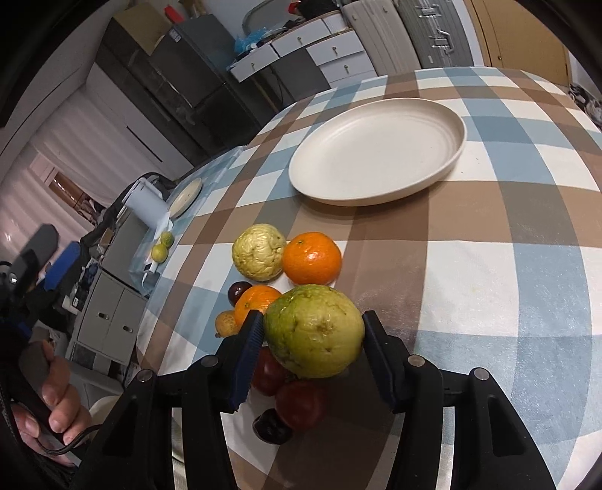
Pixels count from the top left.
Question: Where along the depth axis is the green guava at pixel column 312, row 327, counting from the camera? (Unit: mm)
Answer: Approximately 93 mm.

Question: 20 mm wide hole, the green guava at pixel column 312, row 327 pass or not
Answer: no

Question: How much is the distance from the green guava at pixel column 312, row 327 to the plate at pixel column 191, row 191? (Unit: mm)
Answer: The distance is about 864 mm.

